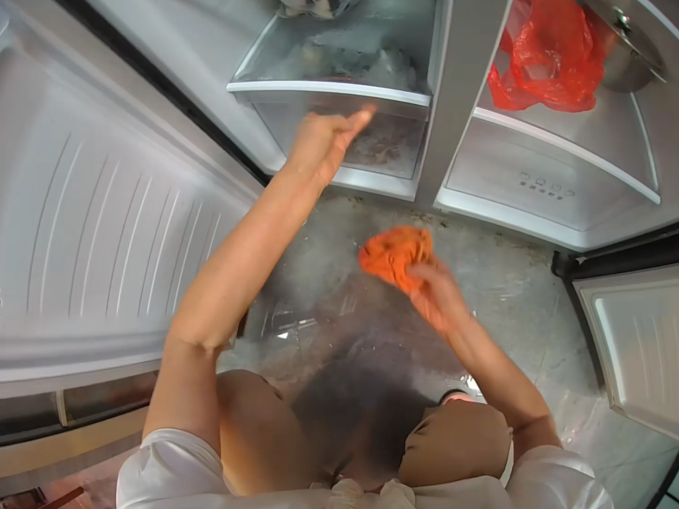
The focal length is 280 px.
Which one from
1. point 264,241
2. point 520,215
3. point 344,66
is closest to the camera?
point 264,241

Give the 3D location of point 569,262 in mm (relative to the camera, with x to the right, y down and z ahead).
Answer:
(564, 14, 525)

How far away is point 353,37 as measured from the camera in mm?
334

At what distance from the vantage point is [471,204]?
0.529 metres

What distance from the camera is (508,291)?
0.570m

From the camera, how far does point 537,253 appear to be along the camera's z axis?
0.578 m

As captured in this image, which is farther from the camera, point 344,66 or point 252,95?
point 252,95

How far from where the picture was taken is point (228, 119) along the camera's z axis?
428mm

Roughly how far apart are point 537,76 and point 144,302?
573 mm

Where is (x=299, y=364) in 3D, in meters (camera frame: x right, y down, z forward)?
(-0.095, 0.261, 0.637)

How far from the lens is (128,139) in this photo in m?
0.244

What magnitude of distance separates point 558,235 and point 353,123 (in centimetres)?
50.3

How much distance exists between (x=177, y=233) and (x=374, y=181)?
0.384 m

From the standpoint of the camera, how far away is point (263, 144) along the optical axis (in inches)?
20.01

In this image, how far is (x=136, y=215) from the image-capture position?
0.285m

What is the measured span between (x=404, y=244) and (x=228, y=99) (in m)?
0.359

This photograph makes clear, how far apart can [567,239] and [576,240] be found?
35 mm

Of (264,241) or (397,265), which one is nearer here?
(264,241)

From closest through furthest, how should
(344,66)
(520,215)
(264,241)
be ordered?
(264,241) < (344,66) < (520,215)

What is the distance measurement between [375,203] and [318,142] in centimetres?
38.1

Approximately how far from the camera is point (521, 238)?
1.940 feet

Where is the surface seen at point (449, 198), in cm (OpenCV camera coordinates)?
(22.0, -11.3, 53.2)

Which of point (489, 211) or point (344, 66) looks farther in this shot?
point (489, 211)
